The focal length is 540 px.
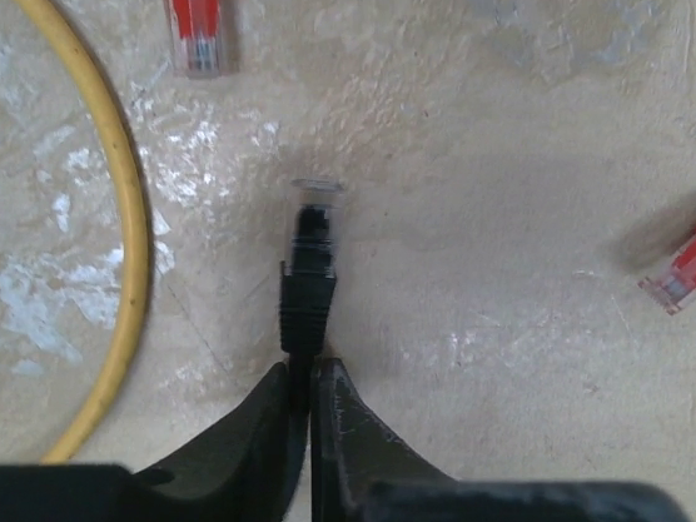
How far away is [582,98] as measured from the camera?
134 millimetres

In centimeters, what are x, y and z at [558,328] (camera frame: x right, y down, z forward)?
(5.9, 1.9, 15.1)

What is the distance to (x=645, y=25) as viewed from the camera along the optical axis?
0.130 metres

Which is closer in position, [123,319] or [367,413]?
[367,413]

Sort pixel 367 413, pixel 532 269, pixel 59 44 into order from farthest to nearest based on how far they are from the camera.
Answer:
pixel 532 269 → pixel 59 44 → pixel 367 413

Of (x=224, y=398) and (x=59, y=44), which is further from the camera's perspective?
(x=224, y=398)

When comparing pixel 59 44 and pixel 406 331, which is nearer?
pixel 59 44

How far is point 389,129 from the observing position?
0.133m

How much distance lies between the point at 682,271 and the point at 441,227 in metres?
0.060

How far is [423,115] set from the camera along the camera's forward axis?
133mm

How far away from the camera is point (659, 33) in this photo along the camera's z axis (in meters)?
0.131

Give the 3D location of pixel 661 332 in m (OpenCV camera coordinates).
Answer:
(0.089, 0.020, 0.153)

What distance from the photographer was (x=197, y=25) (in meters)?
0.113

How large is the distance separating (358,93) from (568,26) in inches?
2.05

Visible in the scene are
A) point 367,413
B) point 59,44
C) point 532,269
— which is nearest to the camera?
point 367,413

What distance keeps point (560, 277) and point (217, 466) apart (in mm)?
108

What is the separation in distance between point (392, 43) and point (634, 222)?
0.258ft

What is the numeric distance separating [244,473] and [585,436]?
125 millimetres

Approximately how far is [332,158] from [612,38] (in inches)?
2.87

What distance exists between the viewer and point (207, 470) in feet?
0.236

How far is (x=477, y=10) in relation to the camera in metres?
0.127

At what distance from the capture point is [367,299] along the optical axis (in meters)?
0.145

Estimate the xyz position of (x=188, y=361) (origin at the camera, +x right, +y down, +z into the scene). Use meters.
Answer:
(-0.044, 0.028, 0.147)
